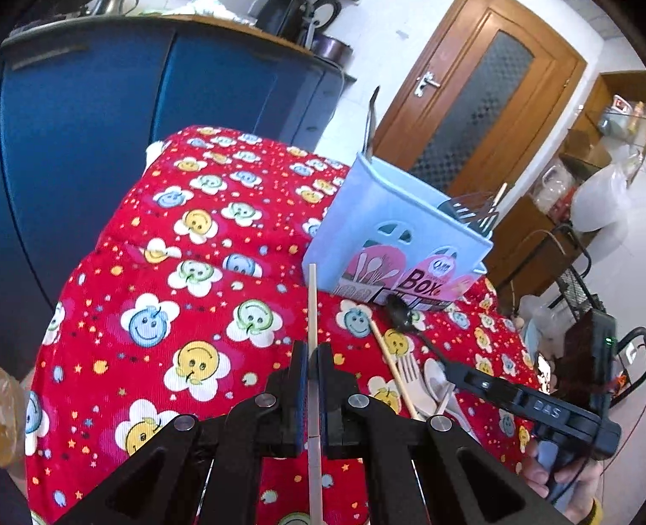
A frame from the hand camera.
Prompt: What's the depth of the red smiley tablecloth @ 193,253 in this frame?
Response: roughly 20.5 cm

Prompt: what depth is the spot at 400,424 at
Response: roughly 6.7 cm

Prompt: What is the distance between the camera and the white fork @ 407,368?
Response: roughly 19.8 cm

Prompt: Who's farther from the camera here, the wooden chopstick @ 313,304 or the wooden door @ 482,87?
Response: the wooden door

